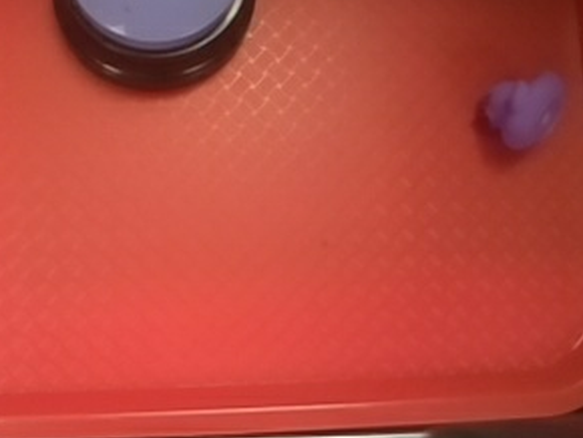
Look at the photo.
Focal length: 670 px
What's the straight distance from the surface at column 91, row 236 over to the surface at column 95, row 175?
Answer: approx. 1.1 in
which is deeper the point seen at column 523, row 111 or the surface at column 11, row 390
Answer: the point seen at column 523, row 111
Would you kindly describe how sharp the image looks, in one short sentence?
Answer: The image looks soft and slightly blurry.
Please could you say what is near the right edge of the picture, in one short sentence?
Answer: It is a small, lumpy purple object.
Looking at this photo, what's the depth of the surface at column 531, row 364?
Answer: approx. 12.8 in
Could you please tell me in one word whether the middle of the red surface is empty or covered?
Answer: Empty
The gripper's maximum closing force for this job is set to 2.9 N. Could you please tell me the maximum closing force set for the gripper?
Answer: 2.9 N
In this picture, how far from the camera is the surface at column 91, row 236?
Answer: approx. 11.7 in
